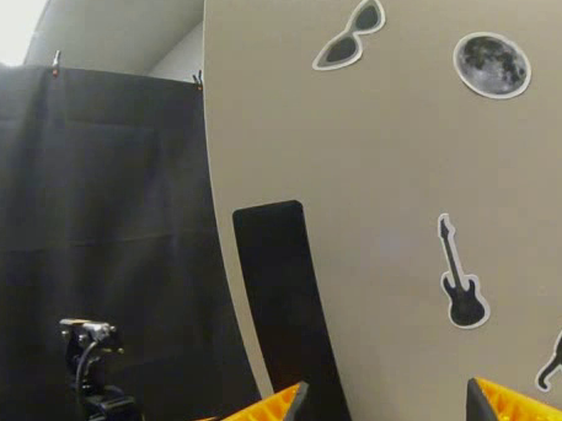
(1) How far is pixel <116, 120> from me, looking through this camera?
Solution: about 111.1 cm
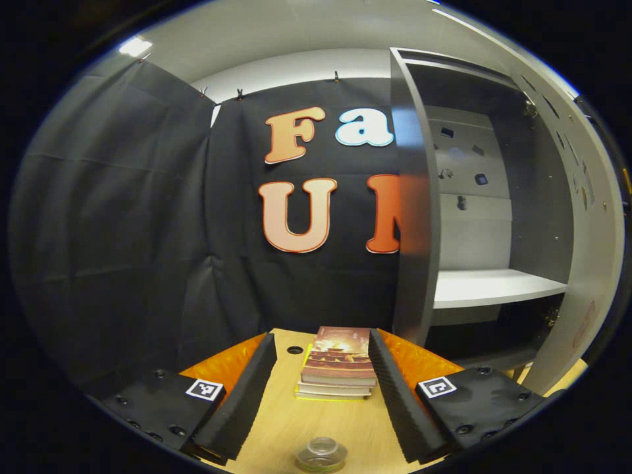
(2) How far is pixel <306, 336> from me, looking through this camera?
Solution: about 73.5 cm
